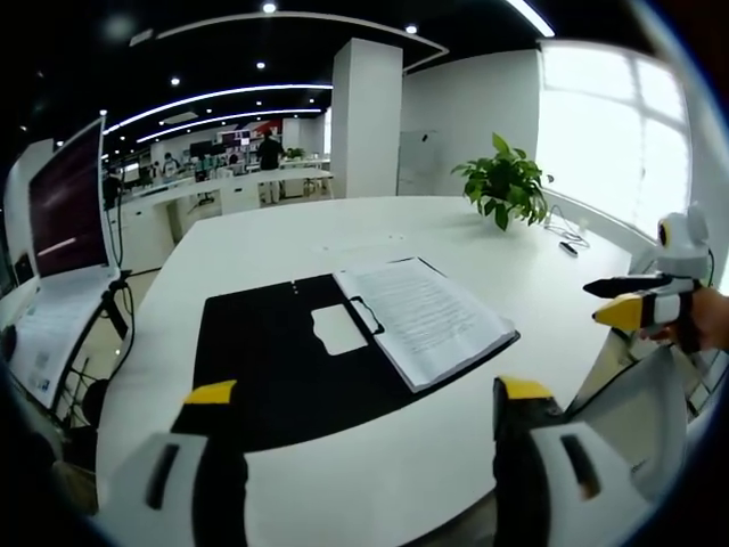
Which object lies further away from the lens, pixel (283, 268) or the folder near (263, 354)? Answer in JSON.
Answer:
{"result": "pixel (283, 268)"}
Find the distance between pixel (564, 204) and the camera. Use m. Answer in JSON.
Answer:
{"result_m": 1.637}
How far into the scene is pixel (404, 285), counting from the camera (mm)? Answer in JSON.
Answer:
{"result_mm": 445}
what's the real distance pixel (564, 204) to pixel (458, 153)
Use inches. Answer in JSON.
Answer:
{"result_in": 60.7}
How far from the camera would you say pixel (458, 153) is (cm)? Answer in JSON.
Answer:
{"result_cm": 267.4}
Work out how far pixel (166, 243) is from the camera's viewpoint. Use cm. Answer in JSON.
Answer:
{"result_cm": 194.5}
